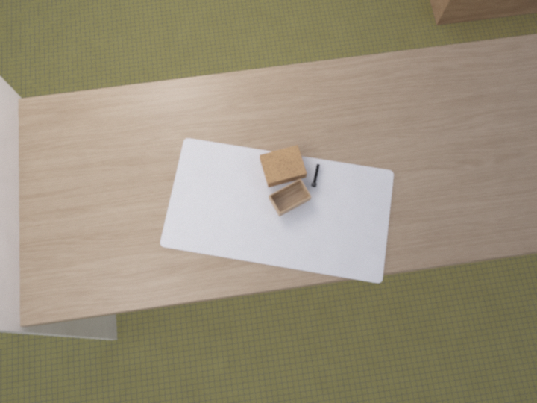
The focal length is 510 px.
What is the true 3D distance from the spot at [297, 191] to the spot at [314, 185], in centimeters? 4
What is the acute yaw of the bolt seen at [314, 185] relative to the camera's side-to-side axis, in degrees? 77
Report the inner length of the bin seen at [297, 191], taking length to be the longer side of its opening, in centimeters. 8
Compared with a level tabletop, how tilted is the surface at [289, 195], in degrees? 0
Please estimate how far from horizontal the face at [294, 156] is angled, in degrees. 0
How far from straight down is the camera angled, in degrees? 16
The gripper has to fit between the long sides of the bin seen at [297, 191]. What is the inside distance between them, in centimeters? 4
